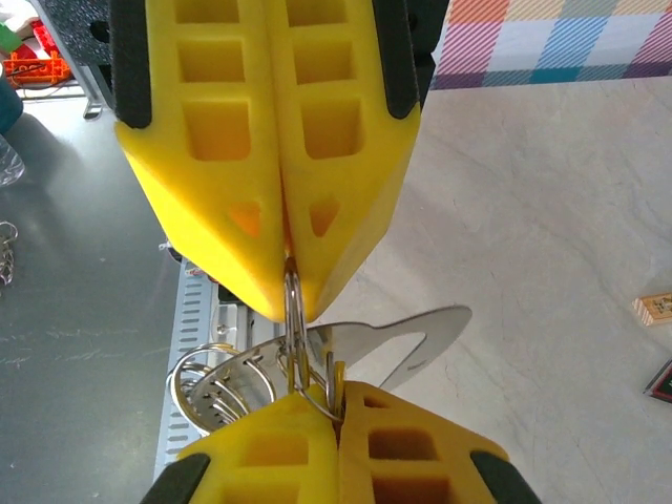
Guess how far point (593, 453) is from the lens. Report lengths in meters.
0.379 meters.
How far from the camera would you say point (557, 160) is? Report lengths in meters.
0.580 meters.
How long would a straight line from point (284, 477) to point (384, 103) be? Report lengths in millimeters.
61 millimeters.
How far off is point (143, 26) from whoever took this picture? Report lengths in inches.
2.7 inches.
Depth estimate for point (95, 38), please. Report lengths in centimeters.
10.3 centimeters.
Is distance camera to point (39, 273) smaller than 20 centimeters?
No.
